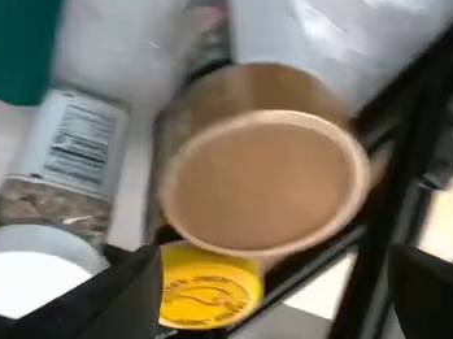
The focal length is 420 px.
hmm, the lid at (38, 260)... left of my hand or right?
left
